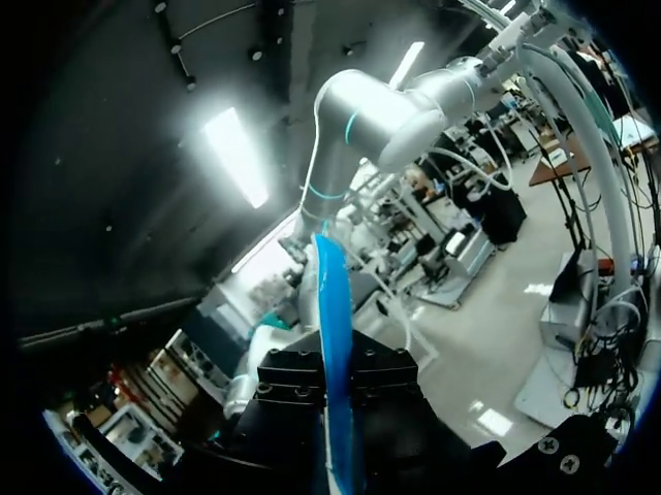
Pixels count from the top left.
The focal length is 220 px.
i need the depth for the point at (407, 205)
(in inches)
77.7
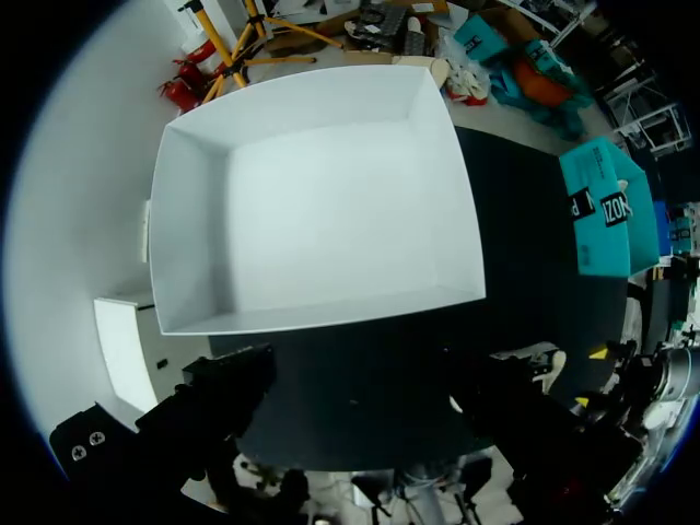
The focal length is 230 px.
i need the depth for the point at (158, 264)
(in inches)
8.4
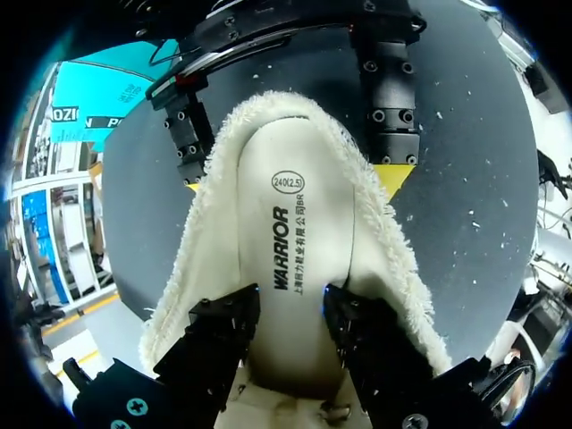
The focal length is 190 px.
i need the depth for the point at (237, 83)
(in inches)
4.6
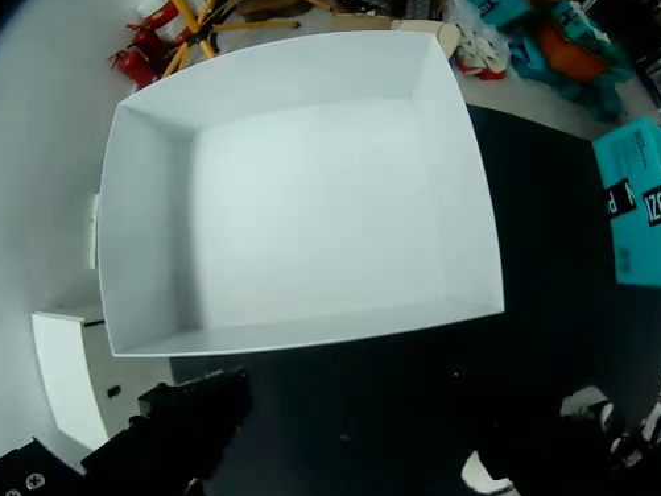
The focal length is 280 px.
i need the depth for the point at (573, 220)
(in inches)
13.0
